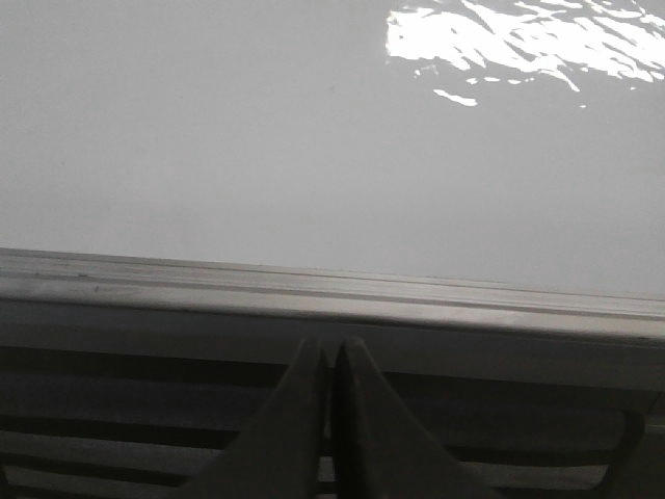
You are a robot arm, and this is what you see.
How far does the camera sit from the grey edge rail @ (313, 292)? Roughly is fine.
around 21 cm

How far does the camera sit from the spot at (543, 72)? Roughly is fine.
around 22 cm

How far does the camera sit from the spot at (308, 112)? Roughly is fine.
around 22 cm

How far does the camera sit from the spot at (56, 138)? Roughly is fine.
around 21 cm

